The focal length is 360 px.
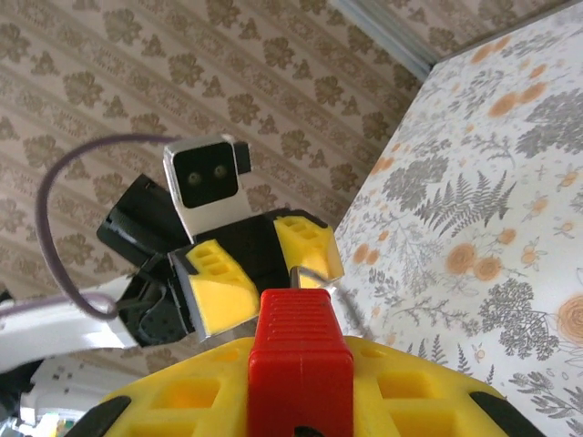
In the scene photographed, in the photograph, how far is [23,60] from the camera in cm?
64.1

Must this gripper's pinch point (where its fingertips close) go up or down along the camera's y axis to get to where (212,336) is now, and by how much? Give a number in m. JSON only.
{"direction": "down", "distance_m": 0.027}

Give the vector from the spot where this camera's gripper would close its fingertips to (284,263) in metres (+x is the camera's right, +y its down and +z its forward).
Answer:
(-0.008, -0.002, 0.167)

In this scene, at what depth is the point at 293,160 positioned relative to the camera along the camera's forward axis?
792mm

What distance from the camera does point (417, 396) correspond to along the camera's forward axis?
0.07m

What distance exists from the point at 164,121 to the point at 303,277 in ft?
1.99

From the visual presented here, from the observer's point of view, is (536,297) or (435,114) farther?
(435,114)

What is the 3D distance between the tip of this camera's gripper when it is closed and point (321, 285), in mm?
116

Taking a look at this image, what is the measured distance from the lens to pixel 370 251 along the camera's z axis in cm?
58.9

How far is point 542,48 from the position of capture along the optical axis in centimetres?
48.1

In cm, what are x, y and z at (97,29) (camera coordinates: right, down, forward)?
(-37.0, -35.6, 66.3)

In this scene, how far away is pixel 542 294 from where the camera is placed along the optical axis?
30.8cm

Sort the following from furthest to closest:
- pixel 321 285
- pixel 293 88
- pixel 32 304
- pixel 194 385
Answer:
pixel 293 88 → pixel 32 304 → pixel 321 285 → pixel 194 385

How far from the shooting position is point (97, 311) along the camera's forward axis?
0.34 metres

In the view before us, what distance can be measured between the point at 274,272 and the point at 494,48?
1.887ft

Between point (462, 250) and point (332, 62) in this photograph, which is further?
point (332, 62)

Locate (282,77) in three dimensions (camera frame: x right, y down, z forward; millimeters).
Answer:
(-24, -301, 762)

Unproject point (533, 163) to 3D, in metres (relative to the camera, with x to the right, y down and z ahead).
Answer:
(0.266, -0.061, 0.392)

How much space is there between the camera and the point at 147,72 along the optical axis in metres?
0.69

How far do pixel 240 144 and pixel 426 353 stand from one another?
0.30 m

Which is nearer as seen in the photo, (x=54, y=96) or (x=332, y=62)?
(x=54, y=96)

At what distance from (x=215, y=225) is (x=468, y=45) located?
70.6 cm

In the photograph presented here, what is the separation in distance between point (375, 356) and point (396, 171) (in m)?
0.61

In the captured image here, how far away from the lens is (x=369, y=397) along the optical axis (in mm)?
63

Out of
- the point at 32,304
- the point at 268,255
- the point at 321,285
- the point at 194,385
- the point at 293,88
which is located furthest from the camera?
the point at 293,88

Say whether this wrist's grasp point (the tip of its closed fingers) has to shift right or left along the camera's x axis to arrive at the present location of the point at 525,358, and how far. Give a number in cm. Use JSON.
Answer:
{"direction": "right", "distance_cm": 19.1}

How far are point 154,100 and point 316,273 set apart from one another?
63.6cm
